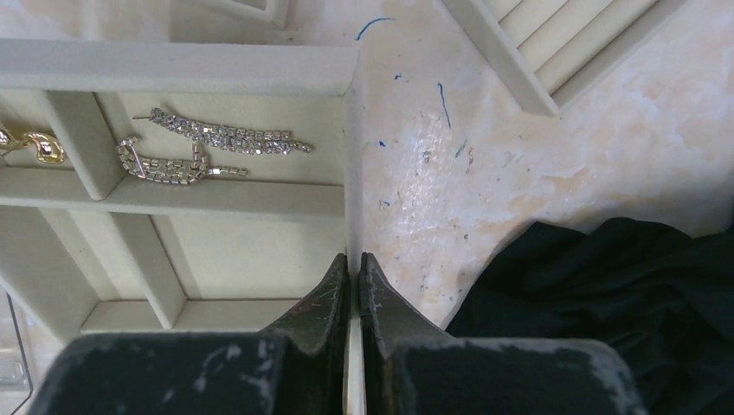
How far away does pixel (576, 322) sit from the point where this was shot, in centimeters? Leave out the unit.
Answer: 21
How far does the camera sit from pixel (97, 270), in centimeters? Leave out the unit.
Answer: 16
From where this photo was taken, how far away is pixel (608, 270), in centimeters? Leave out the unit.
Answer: 20
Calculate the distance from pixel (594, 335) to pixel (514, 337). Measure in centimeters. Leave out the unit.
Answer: 4
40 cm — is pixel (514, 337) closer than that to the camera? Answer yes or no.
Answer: yes
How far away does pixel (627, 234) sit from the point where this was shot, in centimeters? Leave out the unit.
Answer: 21
